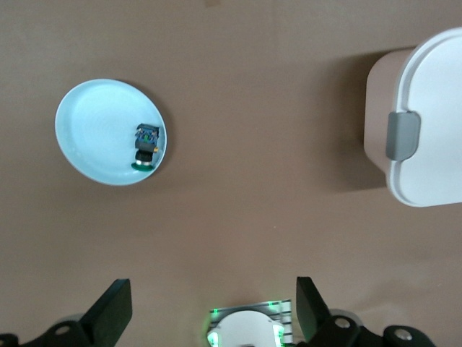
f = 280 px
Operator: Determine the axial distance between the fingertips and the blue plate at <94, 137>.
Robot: 33.9 centimeters in the pointing direction.
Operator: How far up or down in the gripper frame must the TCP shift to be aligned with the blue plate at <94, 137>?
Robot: I'd say 10.2 centimeters up.
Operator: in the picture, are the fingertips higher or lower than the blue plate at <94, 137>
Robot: In the picture, the fingertips appear lower than the blue plate at <94, 137>.
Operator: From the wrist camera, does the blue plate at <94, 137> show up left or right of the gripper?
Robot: Going by the photo, left.
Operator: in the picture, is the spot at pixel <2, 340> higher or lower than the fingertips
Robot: The spot at pixel <2, 340> is lower in the picture.
